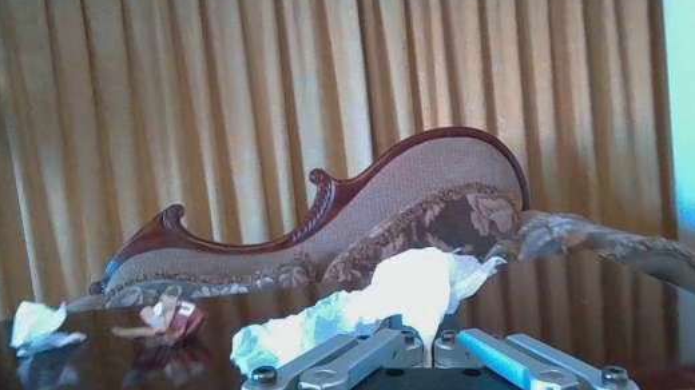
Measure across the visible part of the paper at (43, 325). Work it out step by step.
Real size ≈ 5.9 cm
Edges: (38, 304), (50, 349)
Apparent size = √((50 - 38)² + (349 - 304)²) = 47 px
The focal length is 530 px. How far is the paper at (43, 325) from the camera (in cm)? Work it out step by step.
Depth = focal length · real size / apparent size = 530 · 5.9 / 47 = 66.5 cm
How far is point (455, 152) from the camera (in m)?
2.017
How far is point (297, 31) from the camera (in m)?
2.482
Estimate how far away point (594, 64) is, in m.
2.655
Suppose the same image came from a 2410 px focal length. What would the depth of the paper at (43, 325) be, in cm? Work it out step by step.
Depth = focal length · real size / apparent size = 2410 · 5.9 / 47 = 302.5 cm
